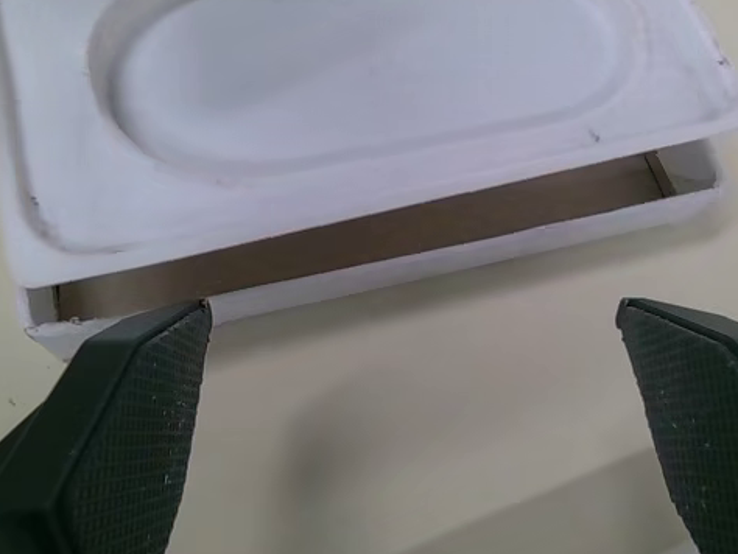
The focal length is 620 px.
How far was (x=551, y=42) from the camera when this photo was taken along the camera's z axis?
0.16 meters

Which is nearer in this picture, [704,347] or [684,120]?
[704,347]

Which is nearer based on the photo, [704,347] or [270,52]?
[704,347]

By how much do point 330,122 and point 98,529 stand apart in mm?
98

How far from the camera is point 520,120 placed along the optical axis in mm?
145

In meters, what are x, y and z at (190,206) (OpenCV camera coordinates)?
(-0.035, -0.014, 0.121)

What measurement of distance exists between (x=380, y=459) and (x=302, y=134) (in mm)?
76

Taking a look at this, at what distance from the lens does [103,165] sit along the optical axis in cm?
12.3

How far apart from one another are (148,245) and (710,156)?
0.17m

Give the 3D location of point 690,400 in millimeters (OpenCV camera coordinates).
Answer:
(43, 16, 82)

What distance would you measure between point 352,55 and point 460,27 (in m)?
0.03

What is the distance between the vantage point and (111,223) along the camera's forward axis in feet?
0.39

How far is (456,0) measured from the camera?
0.16 metres

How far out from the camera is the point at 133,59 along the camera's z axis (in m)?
0.14

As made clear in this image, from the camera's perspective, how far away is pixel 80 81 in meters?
0.13

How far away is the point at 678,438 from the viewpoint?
0.08m

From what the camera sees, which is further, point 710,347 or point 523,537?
point 523,537
